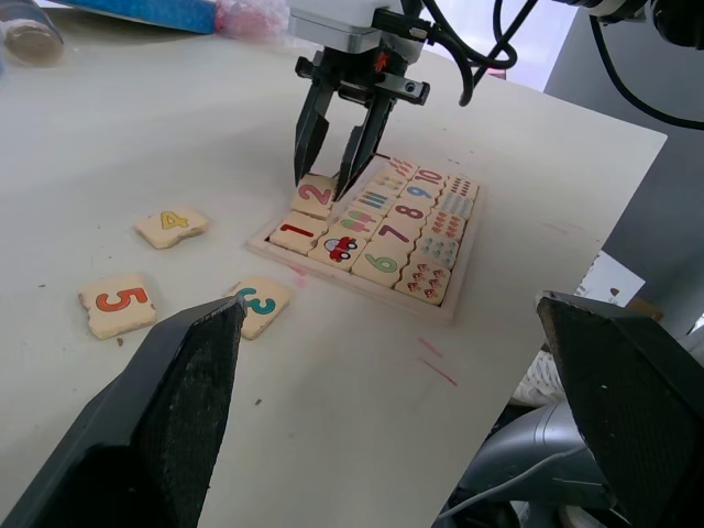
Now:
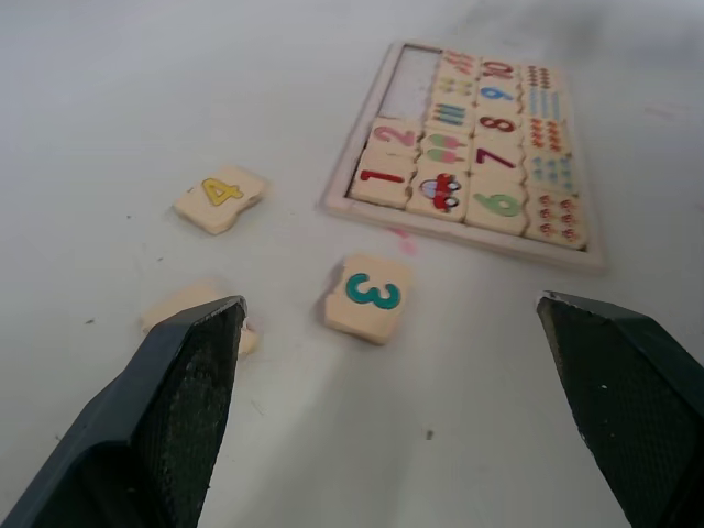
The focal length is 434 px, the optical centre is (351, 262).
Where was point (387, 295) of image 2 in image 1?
[264, 305]
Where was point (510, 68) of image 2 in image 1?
[440, 177]
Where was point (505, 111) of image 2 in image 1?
[420, 204]
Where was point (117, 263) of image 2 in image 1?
[78, 253]
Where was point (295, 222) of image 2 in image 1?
[220, 250]
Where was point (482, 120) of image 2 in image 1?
[398, 207]
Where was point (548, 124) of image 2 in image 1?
[451, 218]
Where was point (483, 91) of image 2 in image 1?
[409, 189]
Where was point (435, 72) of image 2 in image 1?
[377, 170]
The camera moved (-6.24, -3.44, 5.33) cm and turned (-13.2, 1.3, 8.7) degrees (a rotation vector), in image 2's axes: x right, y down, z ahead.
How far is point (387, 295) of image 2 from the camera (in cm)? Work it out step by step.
Match in image 1: (264, 305)
Lens distortion: small
Corrected for the turn = (264, 305) rotated by (13.2, -1.3, -8.7) degrees = (254, 218)
Shift in x = 254 - 387 = -133 px
Pixels from centre = 254 - 351 = -97 px
Depth = (focal length * move right - pixels from centre * move ahead) / shift = (434 * (-6.24) - (-97) * 5.33) / (-133) = (-2708.16 - (-517.01)) / (-133) = -2191.15 / (-133) = 16.5 cm
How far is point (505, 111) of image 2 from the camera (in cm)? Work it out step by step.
Match in image 1: (420, 204)
Lens distortion: small
Corrected for the turn = (420, 204) rotated by (13.2, -1.3, -8.7) degrees = (396, 88)
Shift in x = 396 - 505 = -109 px
Pixels from centre = 396 - 351 = 45 px
Depth = (focal length * move right - pixels from centre * move ahead) / shift = (434 * (-6.24) - 45 * 5.33) / (-109) = (-2708.16 - 239.85) / (-109) = -2948.01 / (-109) = 27.0 cm
